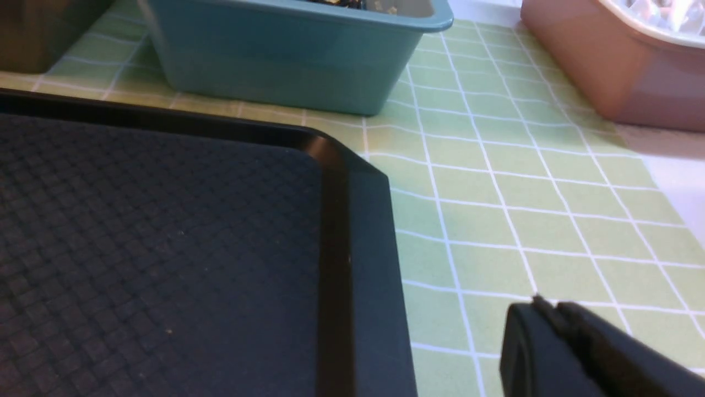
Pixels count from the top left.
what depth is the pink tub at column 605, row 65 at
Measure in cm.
Approx. 45.9 centimetres
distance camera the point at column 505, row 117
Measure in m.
Approx. 0.444 metres
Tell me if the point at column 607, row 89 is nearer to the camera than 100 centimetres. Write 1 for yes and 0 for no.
1
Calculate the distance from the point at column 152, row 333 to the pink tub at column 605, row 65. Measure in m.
Approx. 0.436 metres
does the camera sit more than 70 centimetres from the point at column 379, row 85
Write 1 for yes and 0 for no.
0
